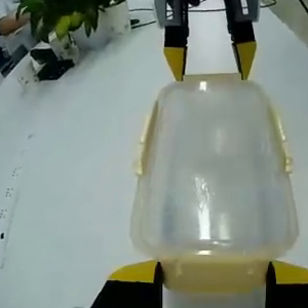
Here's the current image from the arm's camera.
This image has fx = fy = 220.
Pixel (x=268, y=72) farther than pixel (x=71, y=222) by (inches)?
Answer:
2.7
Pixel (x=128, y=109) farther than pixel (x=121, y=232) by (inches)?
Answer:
5.0
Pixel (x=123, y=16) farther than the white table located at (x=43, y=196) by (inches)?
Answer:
9.5
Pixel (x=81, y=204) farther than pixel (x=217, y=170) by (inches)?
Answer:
2.8
